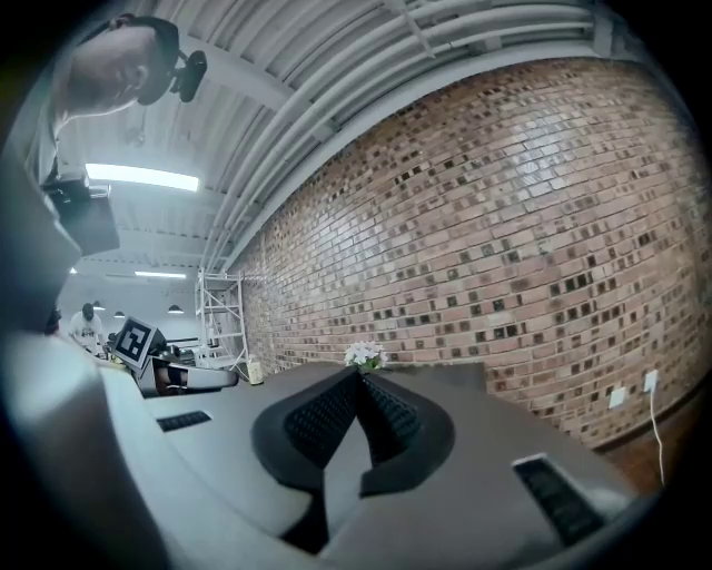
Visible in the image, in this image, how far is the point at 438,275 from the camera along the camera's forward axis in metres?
0.75

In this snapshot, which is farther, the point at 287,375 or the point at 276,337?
the point at 276,337

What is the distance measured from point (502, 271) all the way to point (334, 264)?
96.5 cm

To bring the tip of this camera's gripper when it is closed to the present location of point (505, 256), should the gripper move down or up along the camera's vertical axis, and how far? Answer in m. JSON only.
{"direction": "up", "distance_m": 0.157}

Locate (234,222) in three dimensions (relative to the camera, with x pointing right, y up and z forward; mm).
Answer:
(-1725, 835, 2001)

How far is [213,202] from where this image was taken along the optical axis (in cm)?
176.0

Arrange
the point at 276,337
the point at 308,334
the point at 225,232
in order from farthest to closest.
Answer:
the point at 225,232 > the point at 276,337 > the point at 308,334

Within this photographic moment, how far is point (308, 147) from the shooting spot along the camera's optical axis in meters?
1.47

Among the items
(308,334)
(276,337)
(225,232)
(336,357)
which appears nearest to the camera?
(336,357)

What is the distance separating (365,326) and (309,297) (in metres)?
0.55

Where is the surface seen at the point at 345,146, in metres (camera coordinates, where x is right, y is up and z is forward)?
(-0.087, 1.100, 1.154)

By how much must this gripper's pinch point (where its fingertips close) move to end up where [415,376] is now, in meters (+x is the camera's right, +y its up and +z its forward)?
(0.273, -0.377, 0.564)

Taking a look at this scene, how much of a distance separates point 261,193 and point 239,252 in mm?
1105

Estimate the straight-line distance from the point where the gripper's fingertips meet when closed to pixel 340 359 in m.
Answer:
1.10

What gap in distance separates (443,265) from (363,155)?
957 millimetres

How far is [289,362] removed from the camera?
4.871ft

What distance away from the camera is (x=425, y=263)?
78.8cm

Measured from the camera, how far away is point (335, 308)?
1.14 meters

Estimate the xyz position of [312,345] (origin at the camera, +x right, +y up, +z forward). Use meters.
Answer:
(-0.355, -0.521, 1.280)

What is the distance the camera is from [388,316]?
0.90m

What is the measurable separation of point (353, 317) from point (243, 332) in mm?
2131

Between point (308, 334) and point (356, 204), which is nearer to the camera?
point (356, 204)

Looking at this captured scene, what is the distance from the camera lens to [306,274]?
1.34 metres

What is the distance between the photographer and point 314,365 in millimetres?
1126

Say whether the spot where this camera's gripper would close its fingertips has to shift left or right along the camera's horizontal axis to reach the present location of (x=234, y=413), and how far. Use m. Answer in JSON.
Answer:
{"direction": "left", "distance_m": 0.484}

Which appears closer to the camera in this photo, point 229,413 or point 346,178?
point 229,413

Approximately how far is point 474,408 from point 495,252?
605mm
